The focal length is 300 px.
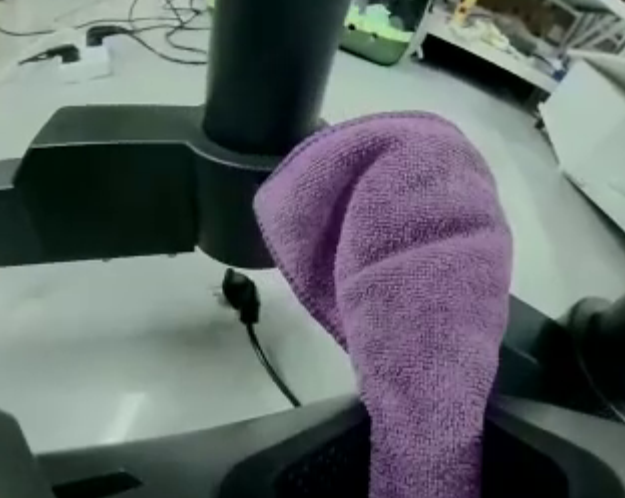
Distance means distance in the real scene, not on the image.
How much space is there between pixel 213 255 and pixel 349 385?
12.5 cm

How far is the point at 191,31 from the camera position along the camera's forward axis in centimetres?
74.7

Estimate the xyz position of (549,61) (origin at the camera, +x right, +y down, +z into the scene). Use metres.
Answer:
(0.983, -0.876, 0.925)

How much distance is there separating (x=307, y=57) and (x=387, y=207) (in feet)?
0.20

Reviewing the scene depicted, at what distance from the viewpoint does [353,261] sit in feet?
0.30

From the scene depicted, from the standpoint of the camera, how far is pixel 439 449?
6.2 cm

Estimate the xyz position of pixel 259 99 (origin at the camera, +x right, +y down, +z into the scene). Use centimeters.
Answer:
(-2.1, -5.3, 10.8)

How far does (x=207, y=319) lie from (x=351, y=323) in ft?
0.54

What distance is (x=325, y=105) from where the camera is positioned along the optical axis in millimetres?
539

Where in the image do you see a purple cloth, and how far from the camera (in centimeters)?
[399, 267], 8.2 centimeters

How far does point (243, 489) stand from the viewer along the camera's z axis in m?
0.05

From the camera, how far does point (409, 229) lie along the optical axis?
3.35 inches

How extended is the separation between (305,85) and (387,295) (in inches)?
3.22

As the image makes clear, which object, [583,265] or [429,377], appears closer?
[429,377]

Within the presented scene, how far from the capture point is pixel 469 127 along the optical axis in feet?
2.12

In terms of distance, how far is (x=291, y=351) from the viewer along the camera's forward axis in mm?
217

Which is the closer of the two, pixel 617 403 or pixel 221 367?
pixel 617 403

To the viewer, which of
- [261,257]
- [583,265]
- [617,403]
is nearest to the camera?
[617,403]
